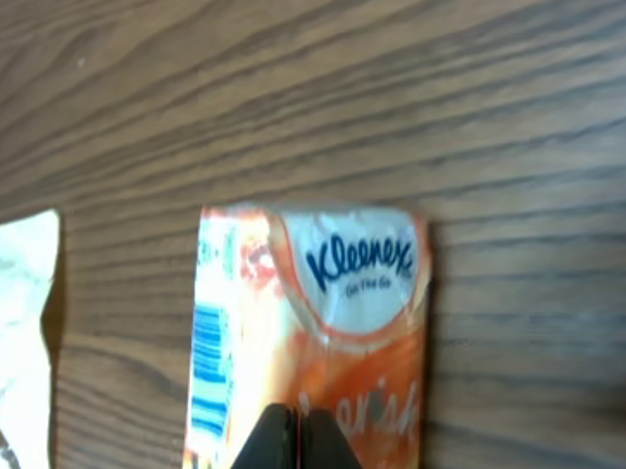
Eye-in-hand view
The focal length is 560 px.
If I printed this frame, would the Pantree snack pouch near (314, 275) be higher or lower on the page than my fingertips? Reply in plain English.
The Pantree snack pouch near (314, 275) is higher in the frame.
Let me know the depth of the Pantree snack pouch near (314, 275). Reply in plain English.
Roughly 110 mm from the viewpoint.
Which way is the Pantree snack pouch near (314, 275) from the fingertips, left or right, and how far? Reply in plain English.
Probably 2 mm right.
